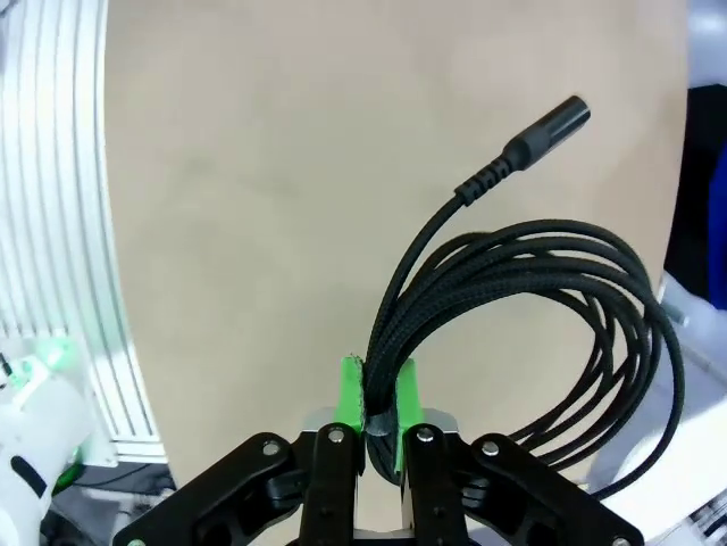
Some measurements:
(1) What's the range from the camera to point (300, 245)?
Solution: 13.0 inches
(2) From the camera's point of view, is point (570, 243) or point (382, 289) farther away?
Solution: point (382, 289)
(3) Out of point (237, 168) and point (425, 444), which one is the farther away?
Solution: point (237, 168)
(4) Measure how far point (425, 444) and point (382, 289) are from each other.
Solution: 10.3 inches
